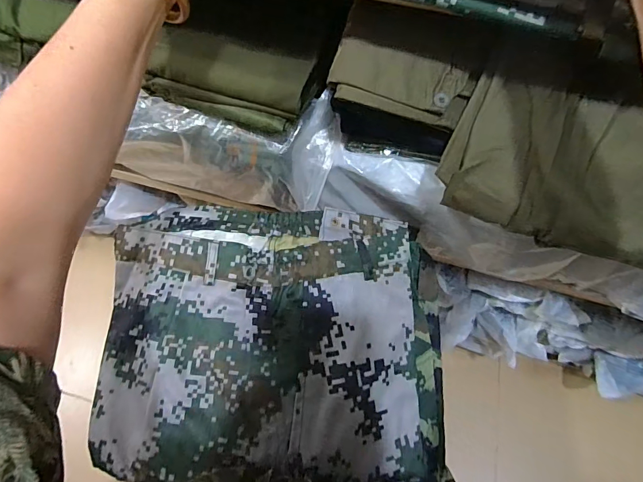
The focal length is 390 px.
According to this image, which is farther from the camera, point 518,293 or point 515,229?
point 518,293

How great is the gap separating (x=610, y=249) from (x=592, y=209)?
0.139 feet

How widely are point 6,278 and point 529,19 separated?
0.387m

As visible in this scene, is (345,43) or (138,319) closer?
(345,43)

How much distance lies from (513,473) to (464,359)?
261 millimetres

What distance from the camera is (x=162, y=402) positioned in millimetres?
400

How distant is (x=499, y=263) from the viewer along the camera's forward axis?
1.861 ft

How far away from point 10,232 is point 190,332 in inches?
9.58

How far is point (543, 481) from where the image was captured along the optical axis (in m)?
0.970

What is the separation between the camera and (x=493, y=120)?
0.371m

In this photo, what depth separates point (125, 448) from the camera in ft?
1.312

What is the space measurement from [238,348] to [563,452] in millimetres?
896

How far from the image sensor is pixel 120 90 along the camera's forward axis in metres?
0.245

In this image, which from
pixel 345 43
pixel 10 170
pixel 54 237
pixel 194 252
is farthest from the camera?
pixel 194 252

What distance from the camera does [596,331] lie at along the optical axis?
2.806 feet

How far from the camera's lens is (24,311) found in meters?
0.212

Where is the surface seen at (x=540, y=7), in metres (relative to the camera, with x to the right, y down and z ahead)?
(0.160, -0.172, 0.286)

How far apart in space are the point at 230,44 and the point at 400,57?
183 millimetres

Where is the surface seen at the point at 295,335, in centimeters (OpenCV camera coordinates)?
(-2.9, 9.6, 41.4)

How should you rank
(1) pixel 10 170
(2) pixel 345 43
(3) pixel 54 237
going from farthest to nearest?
(2) pixel 345 43 > (3) pixel 54 237 > (1) pixel 10 170

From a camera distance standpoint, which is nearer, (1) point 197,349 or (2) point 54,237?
(2) point 54,237

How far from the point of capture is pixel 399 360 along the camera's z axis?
451mm

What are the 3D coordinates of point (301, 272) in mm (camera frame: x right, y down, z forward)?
(-23, 32, 427)
